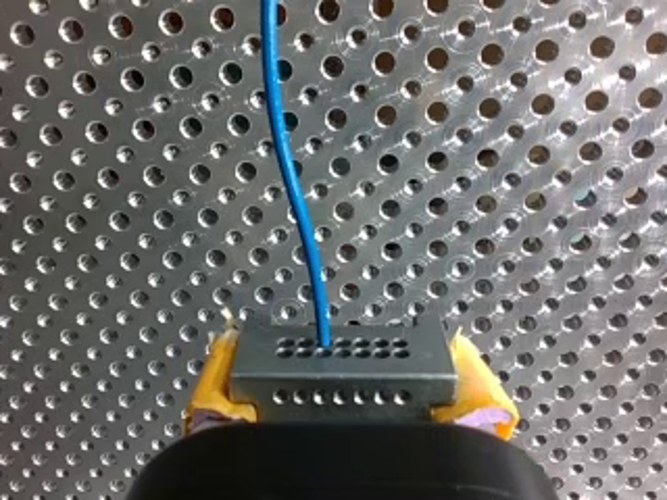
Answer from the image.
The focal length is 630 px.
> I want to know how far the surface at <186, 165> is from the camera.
26.8 centimeters
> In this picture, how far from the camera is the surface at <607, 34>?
23.5 centimeters
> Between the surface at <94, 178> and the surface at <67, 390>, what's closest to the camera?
The surface at <94, 178>
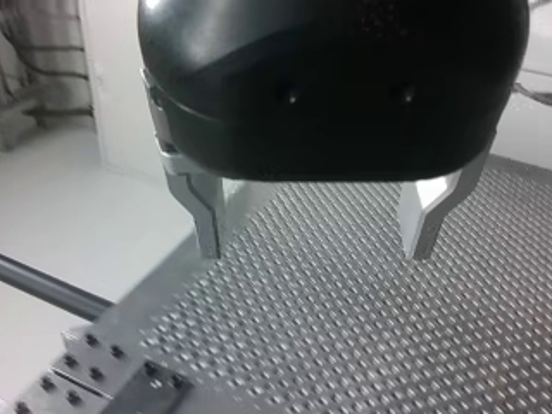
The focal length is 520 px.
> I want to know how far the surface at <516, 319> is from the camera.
59.6 centimeters
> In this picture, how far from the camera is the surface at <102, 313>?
58.8 centimeters
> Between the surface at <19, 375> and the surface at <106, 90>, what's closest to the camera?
The surface at <19, 375>
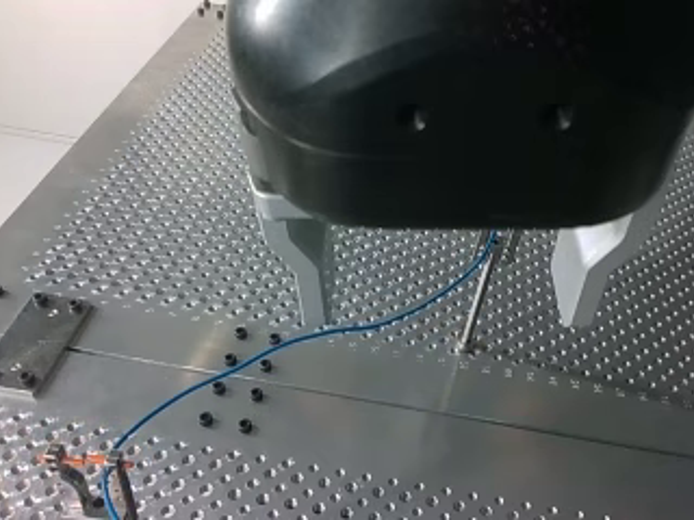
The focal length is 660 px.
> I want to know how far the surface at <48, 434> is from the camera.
49.6 centimeters
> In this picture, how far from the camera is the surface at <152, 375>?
54.0 centimeters
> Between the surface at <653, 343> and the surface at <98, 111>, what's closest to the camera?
The surface at <653, 343>
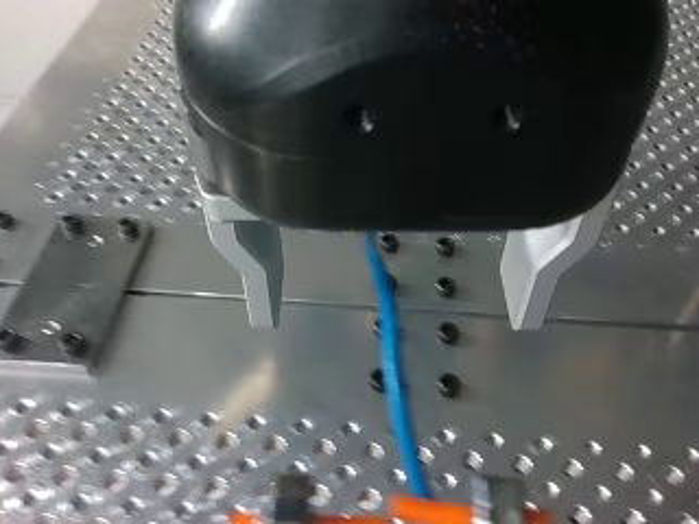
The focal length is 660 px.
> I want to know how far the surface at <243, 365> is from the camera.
30.0 centimeters
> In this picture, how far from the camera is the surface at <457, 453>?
27.0 centimeters
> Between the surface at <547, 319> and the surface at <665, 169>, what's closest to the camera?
The surface at <547, 319>
